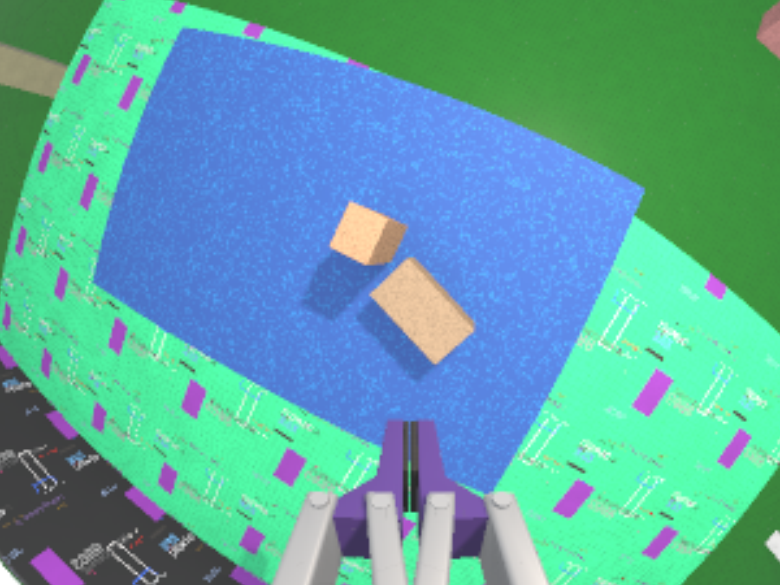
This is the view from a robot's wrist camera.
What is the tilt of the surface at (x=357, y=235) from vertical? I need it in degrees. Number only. 90
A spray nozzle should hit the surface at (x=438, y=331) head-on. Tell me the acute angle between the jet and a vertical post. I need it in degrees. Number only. 0
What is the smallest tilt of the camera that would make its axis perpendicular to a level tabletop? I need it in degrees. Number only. 13
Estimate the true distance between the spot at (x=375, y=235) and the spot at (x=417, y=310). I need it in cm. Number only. 10
